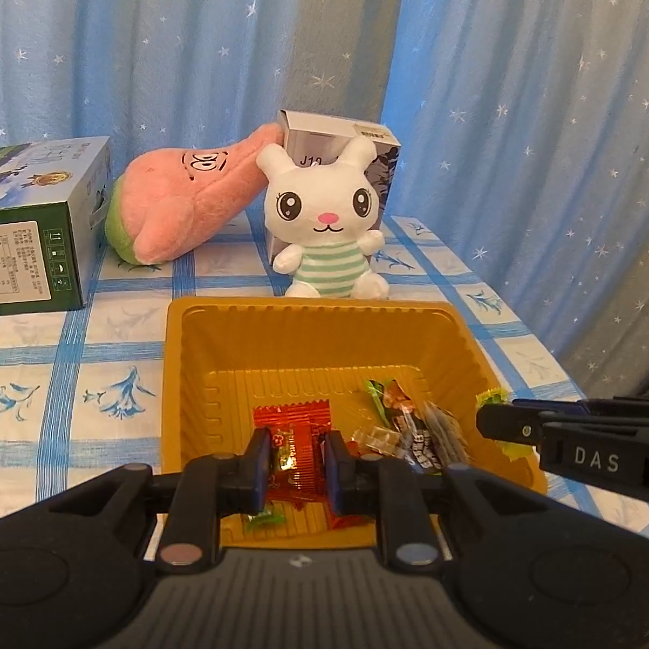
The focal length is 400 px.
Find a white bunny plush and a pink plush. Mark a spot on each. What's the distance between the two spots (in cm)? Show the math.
White bunny plush: pixel (323, 210), depth ≈ 39.0 cm
Pink plush: pixel (173, 198), depth ≈ 41.3 cm
Offset in the image plane ≈ 16.6 cm
Depth offset = 41.3 − 39.0 = 2.3 cm
Distance = √(offset in the image plane² + depth offset²) = √(16.6² + 2.3²) = 16.8 cm
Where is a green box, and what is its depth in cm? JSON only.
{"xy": [12, 239], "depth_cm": 31.7}
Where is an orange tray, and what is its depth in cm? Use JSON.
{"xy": [236, 354], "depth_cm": 35.9}
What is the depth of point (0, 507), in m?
0.23
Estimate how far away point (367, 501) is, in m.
0.09
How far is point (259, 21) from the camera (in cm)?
50.1
